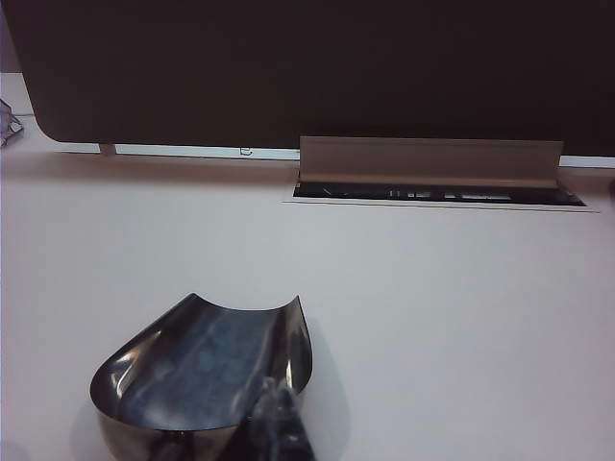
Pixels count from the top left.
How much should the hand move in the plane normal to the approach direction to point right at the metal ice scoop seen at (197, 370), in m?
left 0.070 meters and down 0.149 meters
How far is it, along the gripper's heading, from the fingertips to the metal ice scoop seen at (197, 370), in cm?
13.5 centimeters
